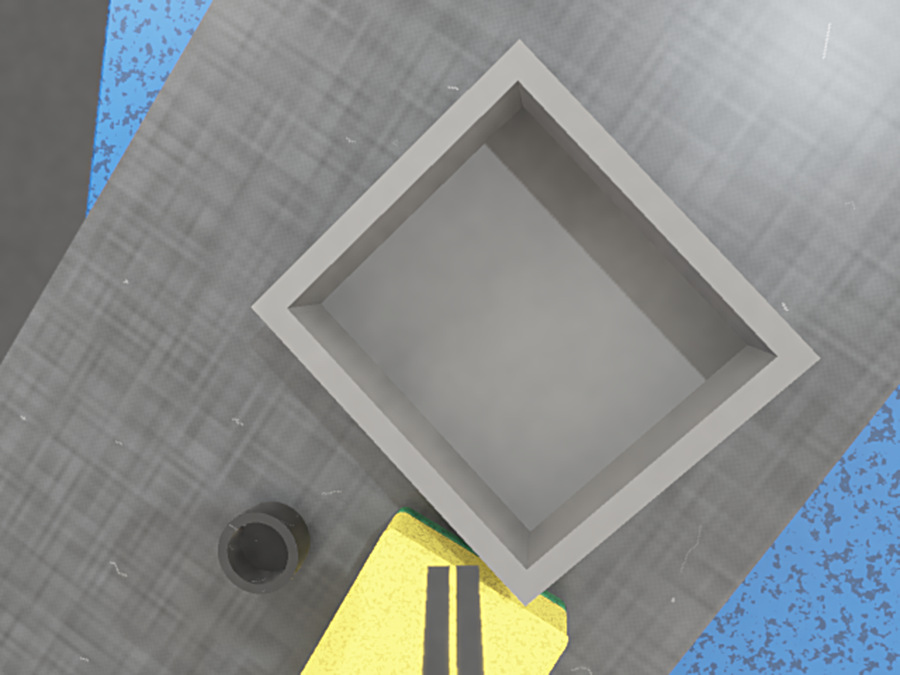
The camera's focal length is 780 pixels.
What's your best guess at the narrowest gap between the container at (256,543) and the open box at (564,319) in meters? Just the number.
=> 0.06
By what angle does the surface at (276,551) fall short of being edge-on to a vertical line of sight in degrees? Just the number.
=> 90
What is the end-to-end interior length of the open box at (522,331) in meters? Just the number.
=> 0.11
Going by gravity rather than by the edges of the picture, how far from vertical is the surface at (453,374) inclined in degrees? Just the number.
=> 90
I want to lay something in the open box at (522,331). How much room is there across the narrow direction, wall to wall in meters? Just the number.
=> 0.10
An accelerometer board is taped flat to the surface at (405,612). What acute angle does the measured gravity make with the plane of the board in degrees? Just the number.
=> 90
